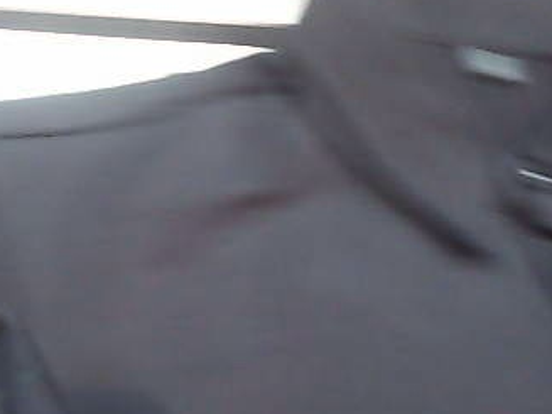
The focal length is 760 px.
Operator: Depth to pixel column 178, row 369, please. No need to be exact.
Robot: 21 centimetres.
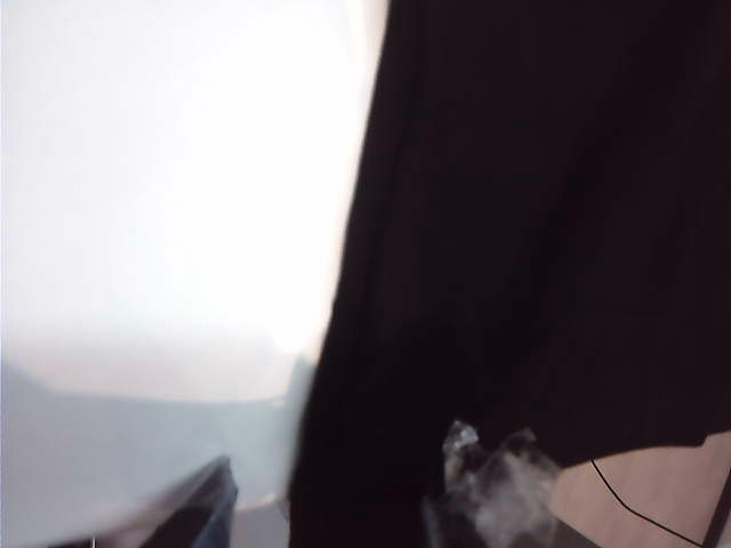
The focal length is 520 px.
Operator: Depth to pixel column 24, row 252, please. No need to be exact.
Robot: 8 centimetres.
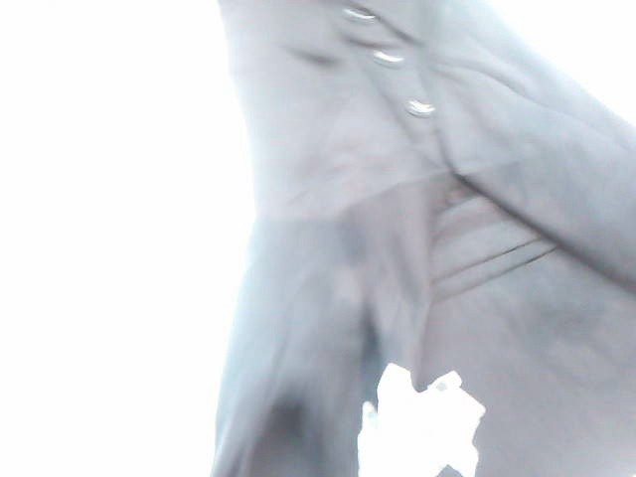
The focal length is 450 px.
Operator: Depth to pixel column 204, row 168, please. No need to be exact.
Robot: 27 centimetres.
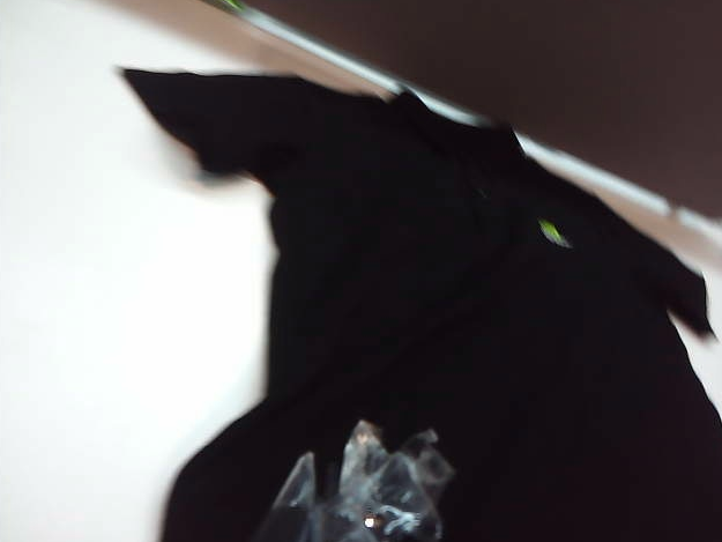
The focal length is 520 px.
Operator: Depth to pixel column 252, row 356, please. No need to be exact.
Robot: 32 centimetres.
